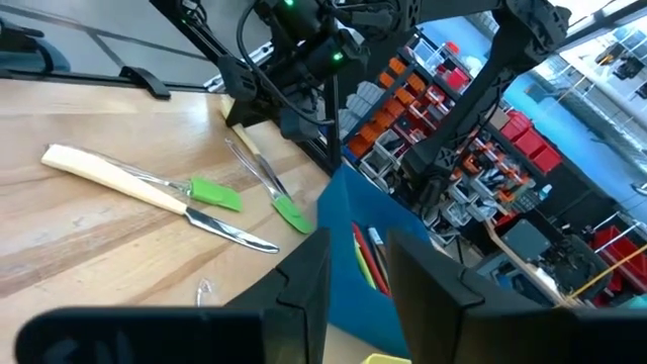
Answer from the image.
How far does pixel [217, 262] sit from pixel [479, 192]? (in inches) 81.6 inches or so.
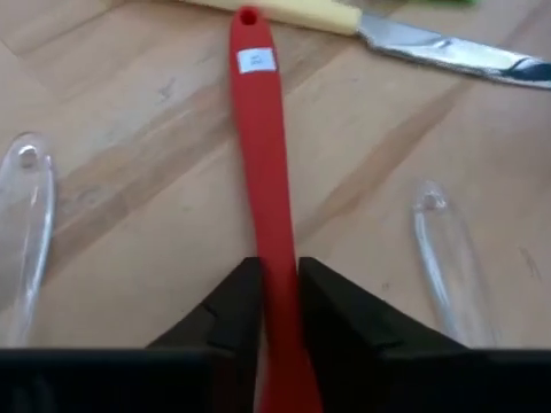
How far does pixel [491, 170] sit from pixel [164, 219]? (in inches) 4.5 inches or so.
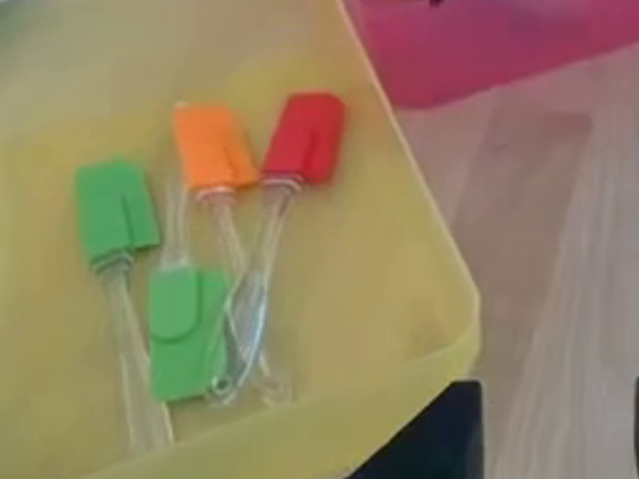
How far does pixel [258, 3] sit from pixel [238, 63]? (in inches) 1.3 inches or so.
